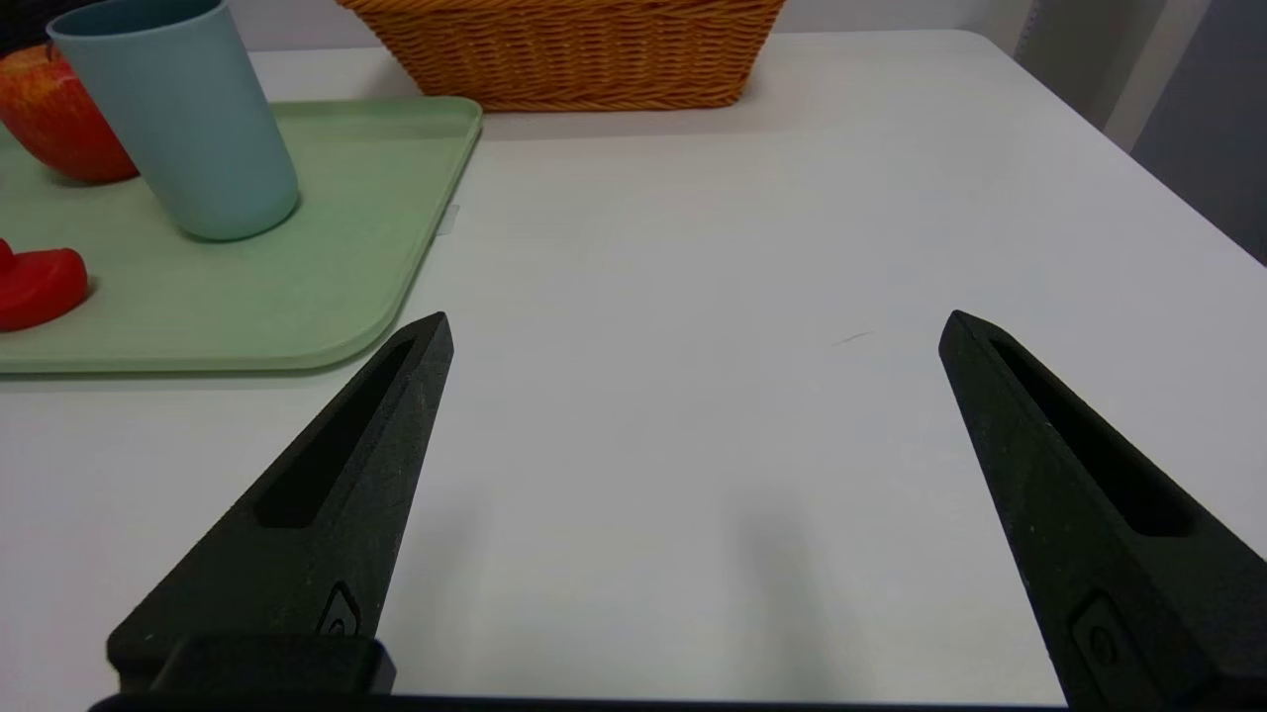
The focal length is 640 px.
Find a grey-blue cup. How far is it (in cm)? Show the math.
Pixel: (155, 52)
Endpoints: (125, 148), (251, 66)
Size in the image = √((251 - 125)² + (148 - 66)²) = 150 px
True size ≈ 6.9 cm
Distance from the camera = focal length · true size / size in the image = 640 · 6.9 / 150 = 29.4 cm
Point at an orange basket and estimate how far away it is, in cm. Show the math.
Pixel: (526, 55)
Endpoints: (393, 55), (756, 55)
Size in the image = 756 - 393 = 363 px
True size ≈ 24.0 cm
Distance from the camera = focal length · true size / size in the image = 640 · 24.0 / 363 = 42.3 cm
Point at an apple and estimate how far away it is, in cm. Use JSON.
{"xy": [50, 115], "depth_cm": 35.3}
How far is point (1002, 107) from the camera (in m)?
0.44
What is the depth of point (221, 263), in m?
0.33
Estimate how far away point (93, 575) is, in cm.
20.4
